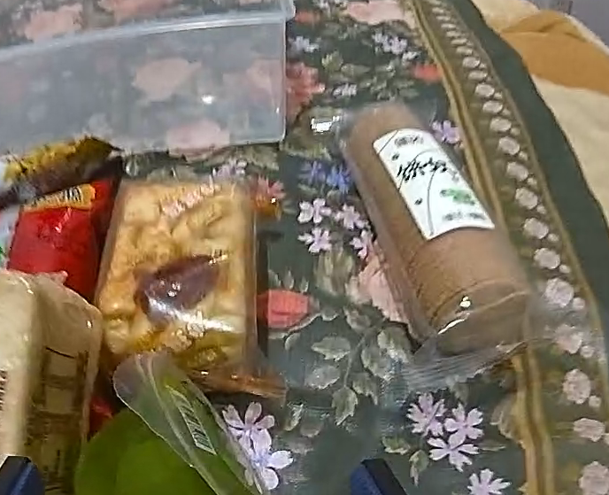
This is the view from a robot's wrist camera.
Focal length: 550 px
further back: the spot at pixel [583, 13] or the spot at pixel [427, 206]: spot at pixel [583, 13]
farther from viewpoint the spot at pixel [26, 13] vs the spot at pixel [278, 146]: spot at pixel [26, 13]
camera depth of the spot at pixel [235, 112] (centimeters): 25.0
sensor-to-spot at pixel [392, 346] distance (centimeters): 17.5
